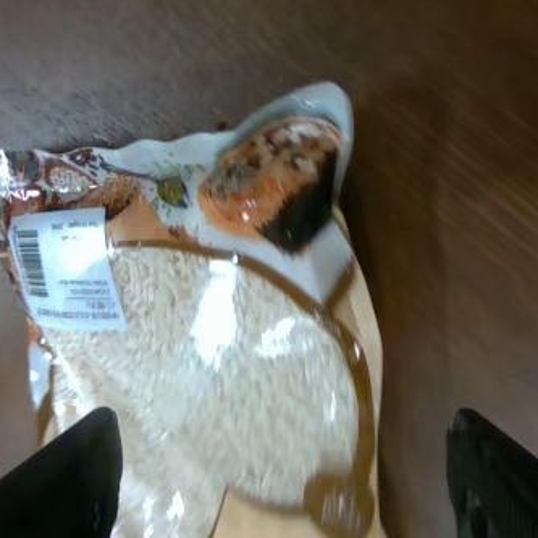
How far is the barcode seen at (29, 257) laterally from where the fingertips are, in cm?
7.8 cm to the left
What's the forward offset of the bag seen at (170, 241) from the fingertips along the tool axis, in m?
0.050 m
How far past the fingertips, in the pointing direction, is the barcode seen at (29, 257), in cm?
7.6 cm
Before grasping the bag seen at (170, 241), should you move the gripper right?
no
